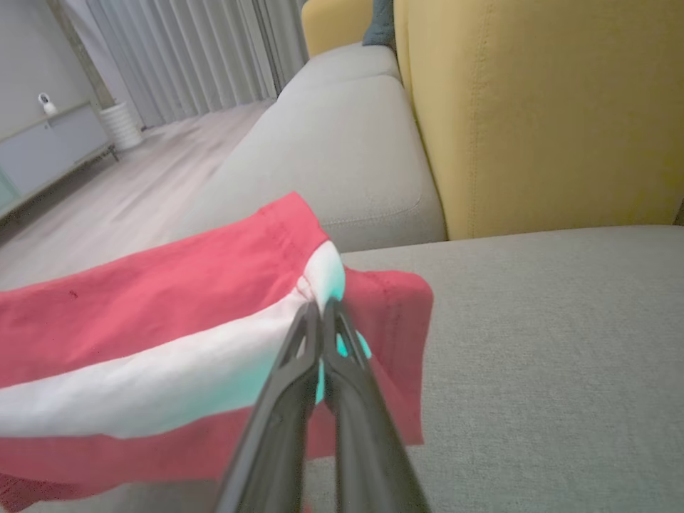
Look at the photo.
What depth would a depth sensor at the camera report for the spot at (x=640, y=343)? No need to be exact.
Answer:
approximately 0.3 m
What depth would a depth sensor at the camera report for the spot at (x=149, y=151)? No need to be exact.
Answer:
approximately 2.9 m
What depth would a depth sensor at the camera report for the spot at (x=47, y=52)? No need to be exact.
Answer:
approximately 2.7 m
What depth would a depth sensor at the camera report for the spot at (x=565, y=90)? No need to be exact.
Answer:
approximately 0.4 m
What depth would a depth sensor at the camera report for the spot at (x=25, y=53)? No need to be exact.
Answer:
approximately 2.5 m
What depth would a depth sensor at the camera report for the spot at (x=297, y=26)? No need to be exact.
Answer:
approximately 3.3 m
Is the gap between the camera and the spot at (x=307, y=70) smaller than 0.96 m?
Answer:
no
